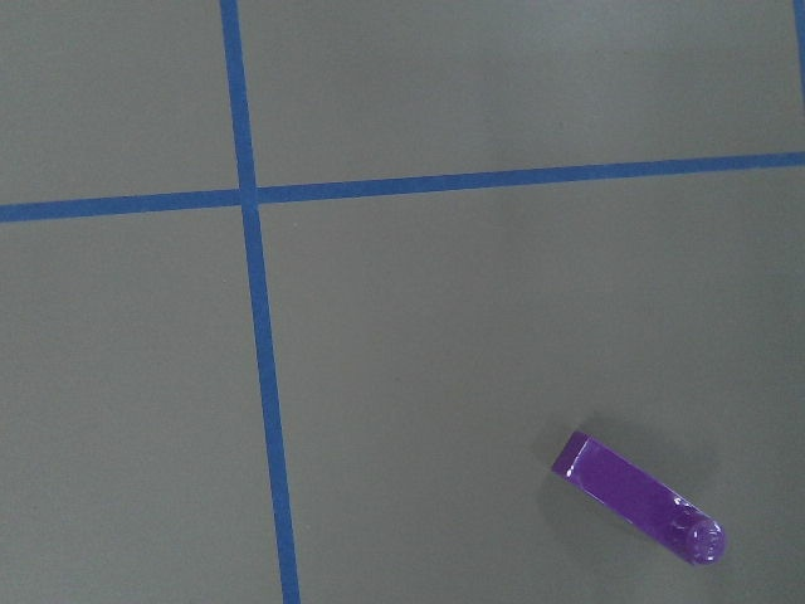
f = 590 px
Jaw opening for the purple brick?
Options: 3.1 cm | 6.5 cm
3.1 cm
